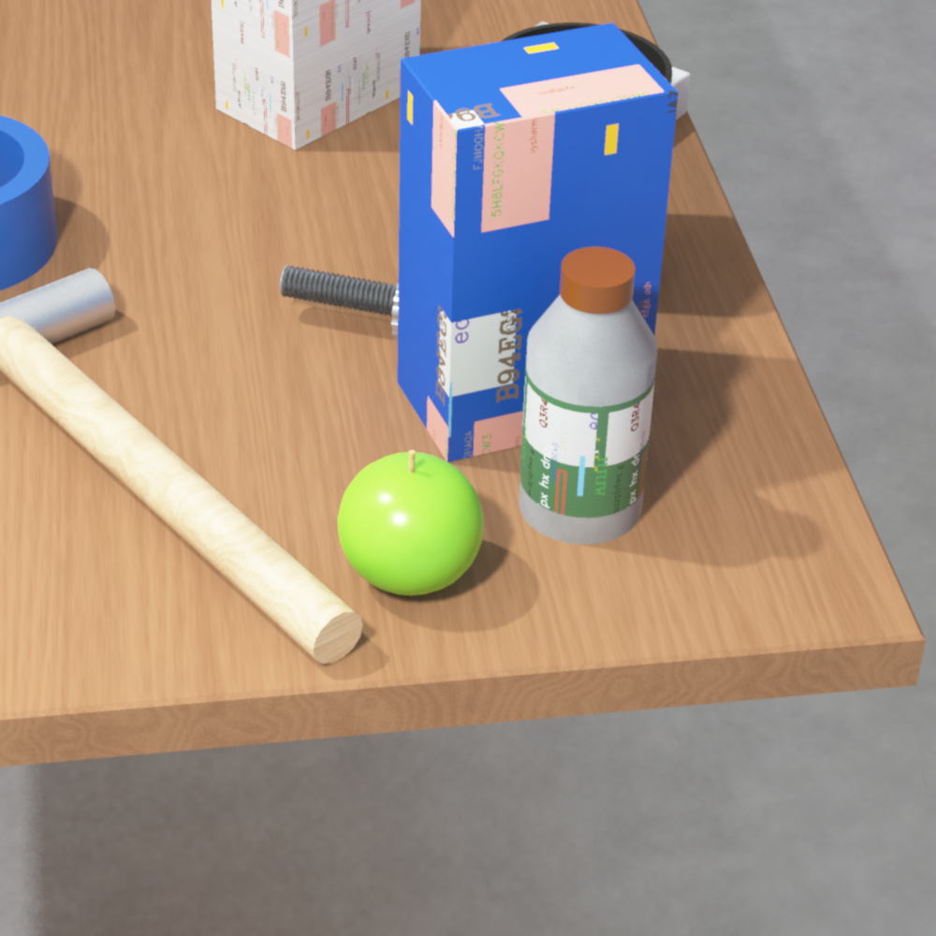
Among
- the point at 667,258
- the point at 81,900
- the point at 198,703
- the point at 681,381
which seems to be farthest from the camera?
the point at 81,900

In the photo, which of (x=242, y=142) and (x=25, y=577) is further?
(x=242, y=142)

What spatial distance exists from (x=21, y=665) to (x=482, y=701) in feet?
0.611

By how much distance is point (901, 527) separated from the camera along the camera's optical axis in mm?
2037

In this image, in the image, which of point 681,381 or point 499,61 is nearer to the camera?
point 499,61

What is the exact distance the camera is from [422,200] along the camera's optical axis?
3.220 feet

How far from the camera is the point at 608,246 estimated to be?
3.244 ft

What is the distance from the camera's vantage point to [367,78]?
1.256 meters

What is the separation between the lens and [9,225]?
3.639 ft

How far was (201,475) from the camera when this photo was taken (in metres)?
1.017

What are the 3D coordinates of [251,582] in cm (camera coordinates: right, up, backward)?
(-8.9, -4.7, -93.5)

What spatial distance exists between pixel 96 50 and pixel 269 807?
66.6 cm

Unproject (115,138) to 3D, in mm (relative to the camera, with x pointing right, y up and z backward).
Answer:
(-191, 179, -1243)

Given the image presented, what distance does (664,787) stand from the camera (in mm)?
1781

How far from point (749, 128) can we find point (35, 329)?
1.628 m

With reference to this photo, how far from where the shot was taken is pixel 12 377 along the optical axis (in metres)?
1.050

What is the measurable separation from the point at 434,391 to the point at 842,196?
153.1 cm

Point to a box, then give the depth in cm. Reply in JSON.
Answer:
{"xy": [516, 208], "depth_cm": 95.7}
